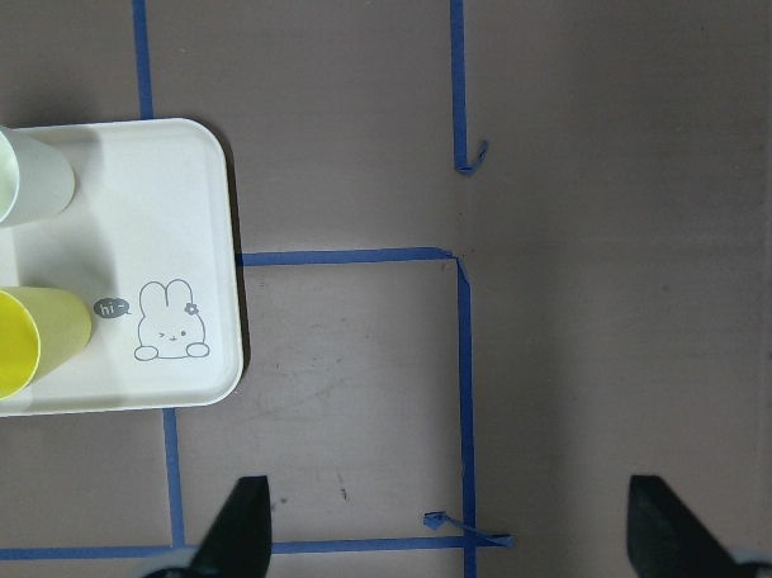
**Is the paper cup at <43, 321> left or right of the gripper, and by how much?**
left by 0.263 m

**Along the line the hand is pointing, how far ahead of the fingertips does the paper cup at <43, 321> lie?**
0.239 m

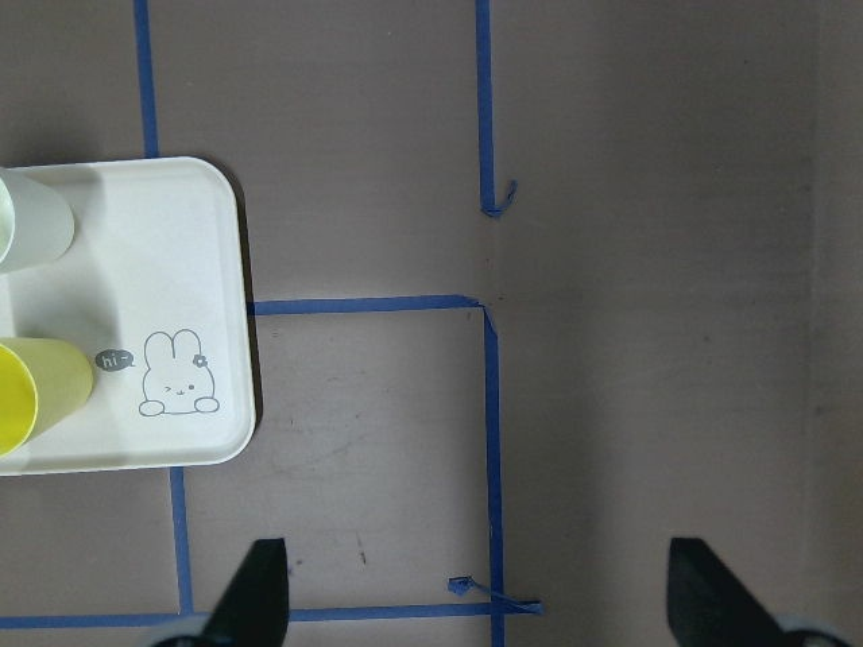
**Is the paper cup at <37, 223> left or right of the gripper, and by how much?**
left by 0.271 m

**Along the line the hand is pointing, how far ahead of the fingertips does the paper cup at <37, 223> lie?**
0.252 m

